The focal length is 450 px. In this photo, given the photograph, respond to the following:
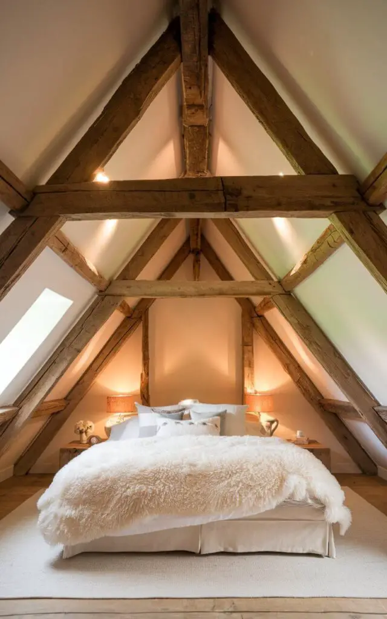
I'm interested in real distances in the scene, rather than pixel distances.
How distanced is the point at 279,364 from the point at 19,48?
15.5ft

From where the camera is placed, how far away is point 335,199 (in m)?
2.41

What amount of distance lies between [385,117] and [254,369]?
4.20 m

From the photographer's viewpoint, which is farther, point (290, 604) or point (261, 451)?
point (261, 451)

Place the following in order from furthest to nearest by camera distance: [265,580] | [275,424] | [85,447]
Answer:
[275,424] → [85,447] → [265,580]

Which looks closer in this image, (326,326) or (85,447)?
(326,326)

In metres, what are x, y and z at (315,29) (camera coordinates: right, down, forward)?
(0.56, -1.29, 2.07)

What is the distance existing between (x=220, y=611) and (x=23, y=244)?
2.14 m

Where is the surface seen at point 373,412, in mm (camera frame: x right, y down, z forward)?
(1531, 877, 3826)

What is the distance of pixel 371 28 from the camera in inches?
69.6

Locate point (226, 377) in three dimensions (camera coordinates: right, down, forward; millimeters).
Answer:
(431, 889, 5875)

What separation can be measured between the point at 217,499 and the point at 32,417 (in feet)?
7.70

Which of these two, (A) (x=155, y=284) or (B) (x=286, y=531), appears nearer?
(B) (x=286, y=531)

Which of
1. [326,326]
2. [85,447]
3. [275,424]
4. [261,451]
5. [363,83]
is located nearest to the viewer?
[363,83]

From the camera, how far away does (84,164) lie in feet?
8.46

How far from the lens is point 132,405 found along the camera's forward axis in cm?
525

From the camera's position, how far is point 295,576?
2.65 m

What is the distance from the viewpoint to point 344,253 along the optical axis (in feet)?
9.52

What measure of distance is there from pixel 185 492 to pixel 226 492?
266 millimetres

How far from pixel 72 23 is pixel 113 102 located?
64 cm

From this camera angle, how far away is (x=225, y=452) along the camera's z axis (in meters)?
3.33

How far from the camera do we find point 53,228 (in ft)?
8.08

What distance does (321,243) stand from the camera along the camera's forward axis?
3.06 metres
